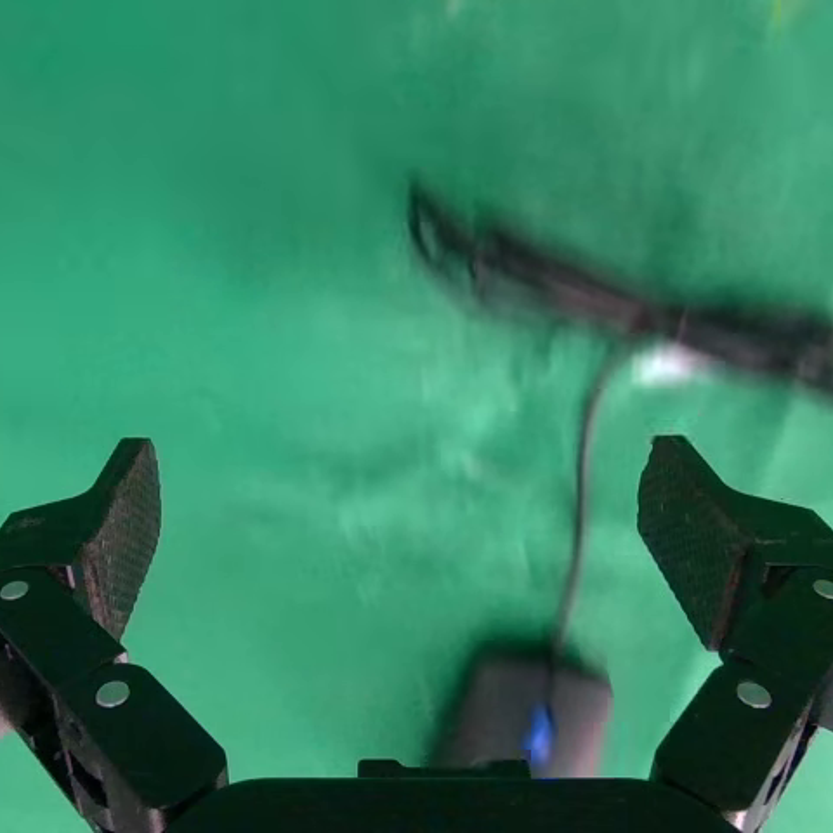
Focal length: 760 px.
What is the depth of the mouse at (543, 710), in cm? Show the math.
Actual span: about 5.8 cm
Opposite edges: (455, 702), (609, 716)
Span in the image = sqrt((609 - 455)^2 + (716 - 702)^2) = 155 px
Distance from the camera = focal length * actual span / span in the image = 760 * 5.8 / 155 = 28.4 cm
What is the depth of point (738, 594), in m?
0.114
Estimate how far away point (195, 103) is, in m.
0.189
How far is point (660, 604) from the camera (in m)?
0.259
